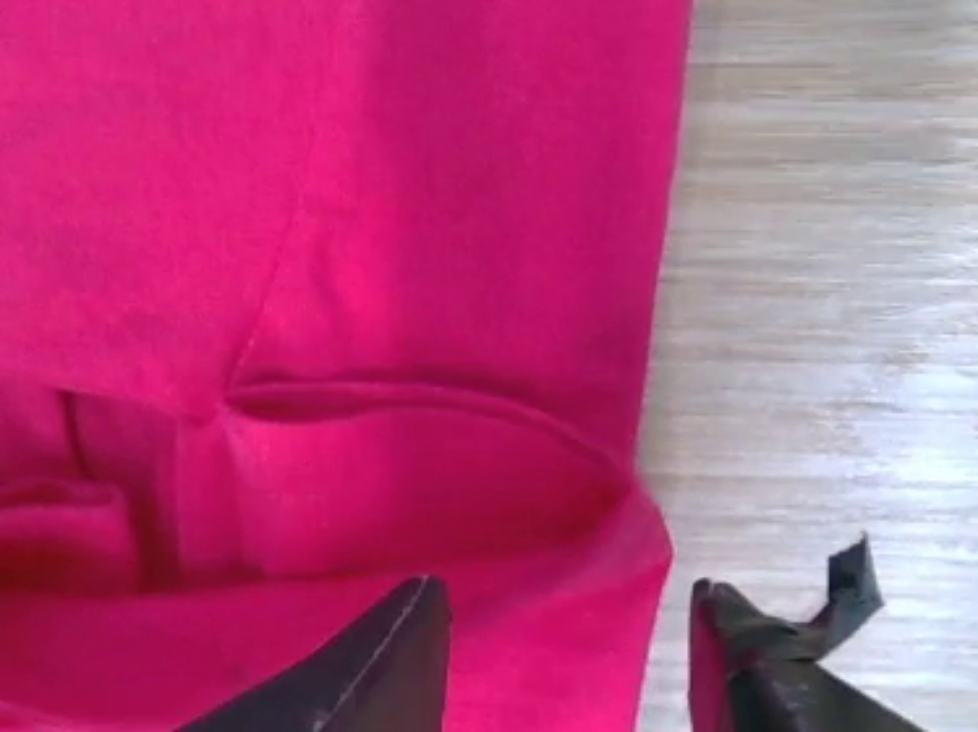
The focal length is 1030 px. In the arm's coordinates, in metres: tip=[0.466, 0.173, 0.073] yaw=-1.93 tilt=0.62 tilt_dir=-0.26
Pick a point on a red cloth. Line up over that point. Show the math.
Red cloth: at (202, 199)
Going straight down, the gripper lands at: (583, 518)
Gap right in the image ≈ -0.067 m
Gap up in the image ≈ 0.056 m
Image right, in the arm's axes = (cos(yaw), sin(yaw)) = (cos(-1.93), sin(-1.93)) = (-0.352, -0.936)
Image up, in the arm's axes = (-sin(yaw), cos(yaw)) = (0.936, -0.352)
Move = gap right · image right + gap up · image up = -0.067 · (-0.352, -0.936) + 0.056 · (0.936, -0.352) = (0.076, 0.043) m
Goal = tip + move = (0.466, 0.173) + (0.076, 0.043) = (0.542, 0.216) m
Distance to move = √(0.076² + 0.043²) = 0.087 m
Lined up to begin with (within 0.02 m)? 0.087 ≥ 0.02, so no
